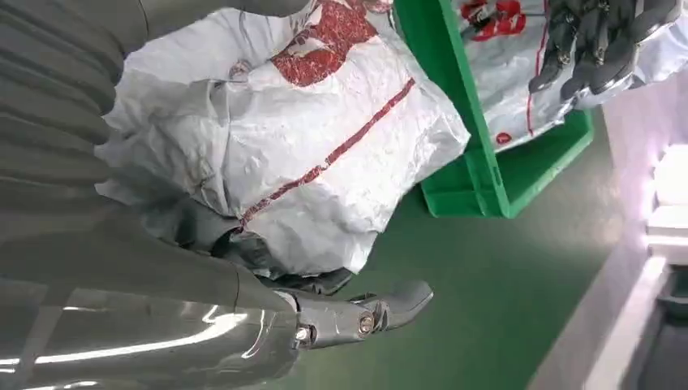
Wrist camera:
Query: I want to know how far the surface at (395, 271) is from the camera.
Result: roughly 44.5 cm
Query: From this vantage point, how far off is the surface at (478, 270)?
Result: roughly 55.4 cm
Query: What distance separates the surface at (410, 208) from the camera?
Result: roughly 45.8 cm
